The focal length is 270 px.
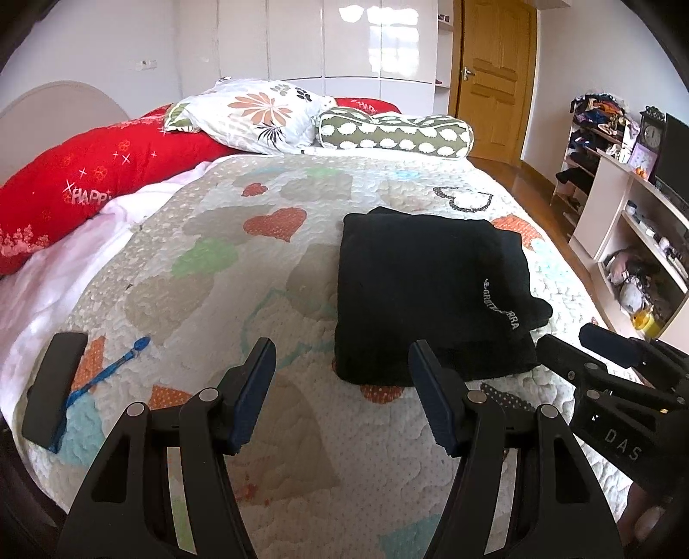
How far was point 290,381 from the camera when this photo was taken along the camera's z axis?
191mm

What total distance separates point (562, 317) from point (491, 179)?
0.41 m

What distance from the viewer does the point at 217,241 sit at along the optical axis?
13.21 inches

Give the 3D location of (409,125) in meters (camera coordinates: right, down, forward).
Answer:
(0.177, -0.404, 0.585)

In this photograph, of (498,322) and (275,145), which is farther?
(275,145)

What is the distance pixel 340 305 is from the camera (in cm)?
21.4

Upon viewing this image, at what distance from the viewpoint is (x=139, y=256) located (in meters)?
0.32

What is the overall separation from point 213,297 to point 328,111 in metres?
0.57

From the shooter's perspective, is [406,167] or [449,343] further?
[406,167]

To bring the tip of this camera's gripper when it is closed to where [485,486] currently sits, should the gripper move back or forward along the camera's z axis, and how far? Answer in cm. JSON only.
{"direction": "back", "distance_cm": 9.0}

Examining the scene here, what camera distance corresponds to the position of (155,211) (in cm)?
41.7

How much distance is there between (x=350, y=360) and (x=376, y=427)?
0.05 m

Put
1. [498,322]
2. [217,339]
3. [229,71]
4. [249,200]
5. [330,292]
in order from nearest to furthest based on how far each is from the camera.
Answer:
1. [498,322]
2. [217,339]
3. [330,292]
4. [249,200]
5. [229,71]

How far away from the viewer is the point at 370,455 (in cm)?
14.9

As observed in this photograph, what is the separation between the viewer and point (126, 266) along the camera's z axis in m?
0.30

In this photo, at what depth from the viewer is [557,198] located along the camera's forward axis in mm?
1603

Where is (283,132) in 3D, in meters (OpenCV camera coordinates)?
(-0.149, -0.390, 0.607)

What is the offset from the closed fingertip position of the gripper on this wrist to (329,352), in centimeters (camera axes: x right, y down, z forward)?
(-0.9, 2.3, 8.0)

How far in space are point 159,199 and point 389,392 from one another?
554 millimetres

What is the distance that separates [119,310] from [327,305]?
258mm

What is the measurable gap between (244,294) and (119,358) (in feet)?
0.52

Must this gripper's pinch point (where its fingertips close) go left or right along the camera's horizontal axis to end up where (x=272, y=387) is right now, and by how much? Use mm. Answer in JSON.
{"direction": "left", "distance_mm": 52}

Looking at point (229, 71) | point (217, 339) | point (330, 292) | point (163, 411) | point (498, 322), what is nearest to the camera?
point (163, 411)

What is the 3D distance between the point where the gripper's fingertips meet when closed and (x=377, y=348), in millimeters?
66

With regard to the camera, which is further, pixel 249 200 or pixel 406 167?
pixel 406 167

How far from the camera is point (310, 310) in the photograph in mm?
244

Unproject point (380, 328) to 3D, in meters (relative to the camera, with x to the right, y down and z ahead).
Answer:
(0.030, 0.036, 0.197)
